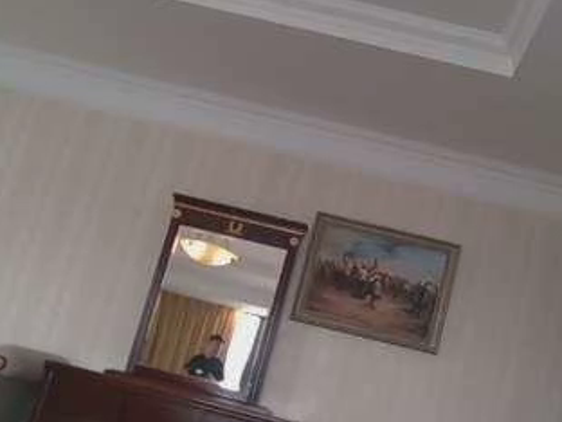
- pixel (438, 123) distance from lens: 142 in
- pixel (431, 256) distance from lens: 149 in
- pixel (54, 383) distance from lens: 130 in
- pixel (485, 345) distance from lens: 142 in
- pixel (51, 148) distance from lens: 163 in
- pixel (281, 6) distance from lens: 123 in
